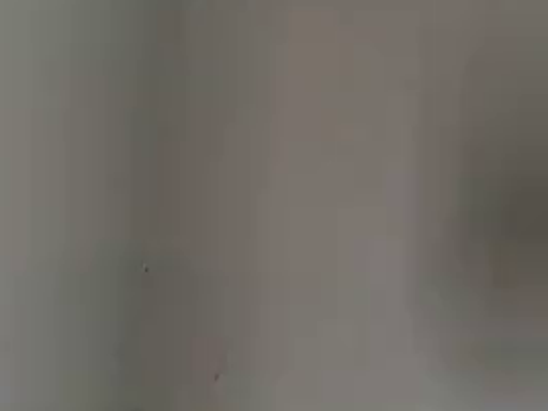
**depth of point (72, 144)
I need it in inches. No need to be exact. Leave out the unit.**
25

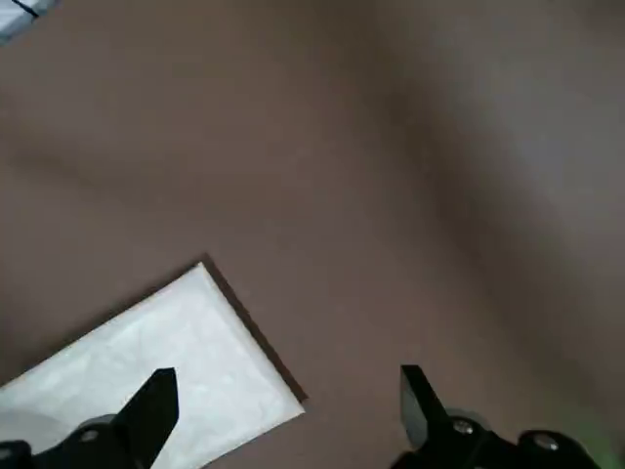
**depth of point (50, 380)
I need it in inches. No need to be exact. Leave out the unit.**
20

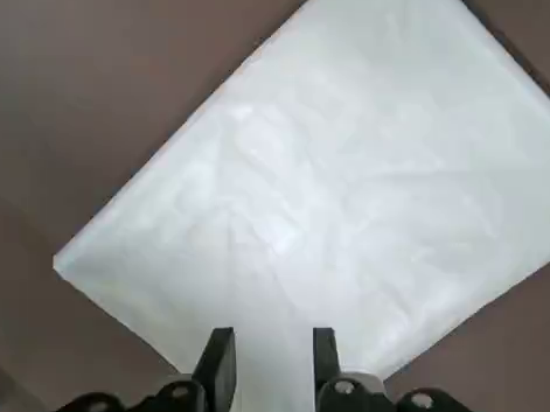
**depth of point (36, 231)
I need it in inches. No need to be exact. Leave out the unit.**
16

